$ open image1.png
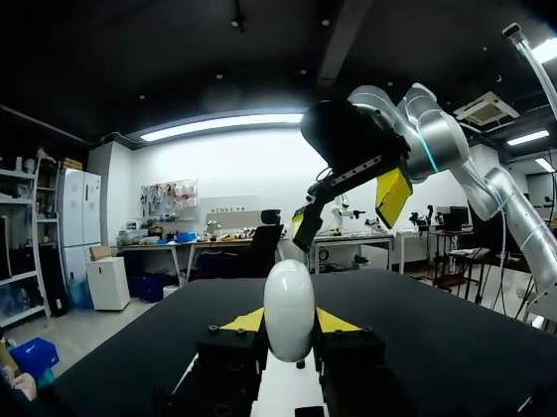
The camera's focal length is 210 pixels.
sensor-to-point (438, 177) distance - 3.17 metres.
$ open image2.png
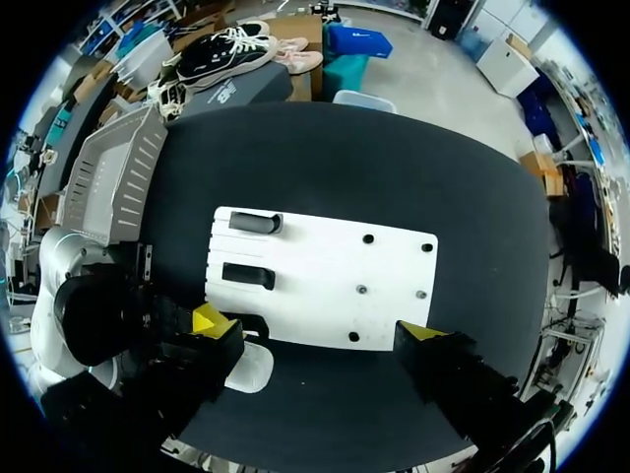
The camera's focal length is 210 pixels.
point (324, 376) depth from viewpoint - 0.24 metres.
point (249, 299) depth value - 0.24 metres.
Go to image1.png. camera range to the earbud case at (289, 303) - 0.08 metres.
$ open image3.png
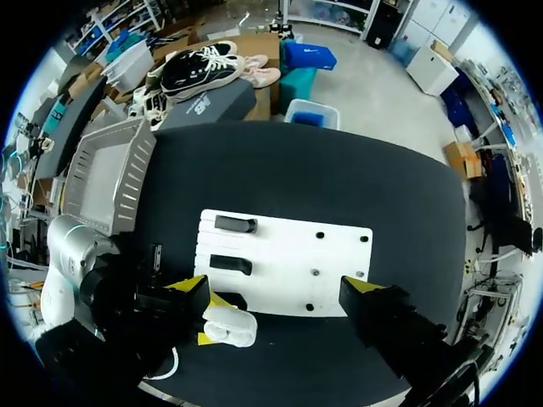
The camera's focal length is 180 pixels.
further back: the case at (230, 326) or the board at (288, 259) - The board.
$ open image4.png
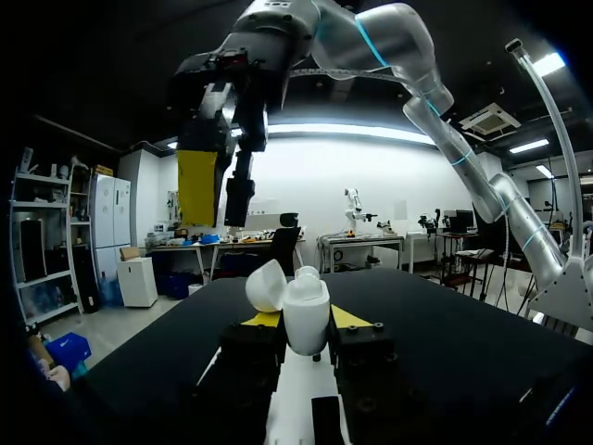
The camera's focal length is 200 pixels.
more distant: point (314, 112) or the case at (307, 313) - Point (314, 112).
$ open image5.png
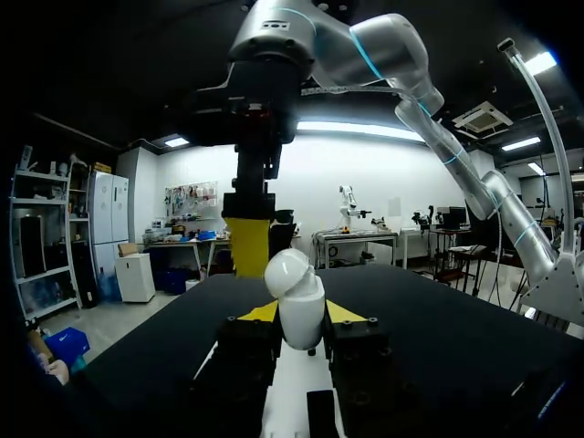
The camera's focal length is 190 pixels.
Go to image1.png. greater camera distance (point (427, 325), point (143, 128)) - Point (143, 128).
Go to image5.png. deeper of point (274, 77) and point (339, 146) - Point (339, 146).
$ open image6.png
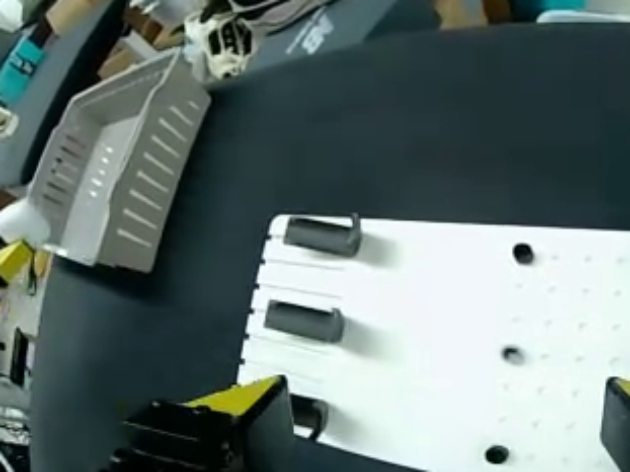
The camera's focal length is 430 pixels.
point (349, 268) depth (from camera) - 0.30 metres.
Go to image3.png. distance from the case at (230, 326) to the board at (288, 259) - 0.16 metres.
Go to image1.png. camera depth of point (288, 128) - 3.30 metres.
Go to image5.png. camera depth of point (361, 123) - 2.60 metres.
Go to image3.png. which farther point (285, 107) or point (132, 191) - Point (285, 107).
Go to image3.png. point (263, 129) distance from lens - 0.32 metres.
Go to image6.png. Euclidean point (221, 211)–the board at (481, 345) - 0.27 metres.
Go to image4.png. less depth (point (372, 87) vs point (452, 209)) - Point (372, 87).
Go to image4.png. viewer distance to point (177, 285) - 2.21 metres.
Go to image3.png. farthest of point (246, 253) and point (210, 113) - Point (210, 113).
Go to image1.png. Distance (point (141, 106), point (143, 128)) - 0.48 metres.
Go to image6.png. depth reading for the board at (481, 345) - 0.23 metres.
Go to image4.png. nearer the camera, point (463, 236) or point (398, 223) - Point (463, 236).
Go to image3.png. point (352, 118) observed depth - 1.17 metres.
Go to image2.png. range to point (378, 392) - 0.24 metres.
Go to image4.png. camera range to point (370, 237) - 2.38 metres.
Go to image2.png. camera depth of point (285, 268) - 0.25 metres.
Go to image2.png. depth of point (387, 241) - 0.25 metres.
